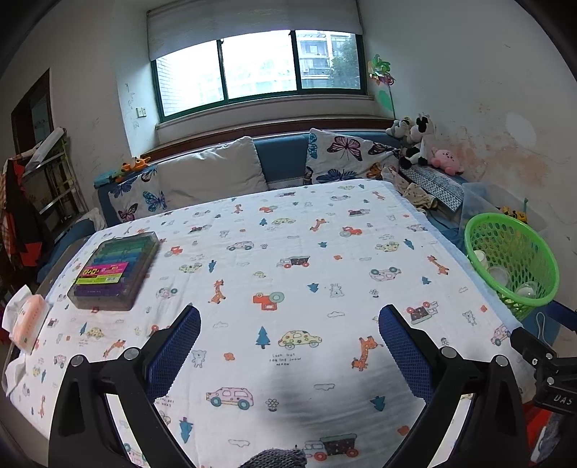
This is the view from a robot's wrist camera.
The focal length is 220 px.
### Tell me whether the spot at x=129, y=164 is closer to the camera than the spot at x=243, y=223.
Nope.

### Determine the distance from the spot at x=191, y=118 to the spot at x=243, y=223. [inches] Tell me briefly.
Estimated: 67.8 in.

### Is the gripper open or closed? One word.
Open

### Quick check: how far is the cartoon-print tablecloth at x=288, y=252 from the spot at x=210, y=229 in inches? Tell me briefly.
They're about 8.4 in apart.

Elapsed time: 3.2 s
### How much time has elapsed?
3.2 seconds

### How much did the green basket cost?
The photo can't show what the green basket cost.

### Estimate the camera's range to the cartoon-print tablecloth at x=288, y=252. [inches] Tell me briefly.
That's 15.7 in.

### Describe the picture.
A table with a white cartoon-print cloth stands in a room below a wide window, with cushions and stuffed toys behind it, a green basket on the right, and dark gripper fingers in the foreground.

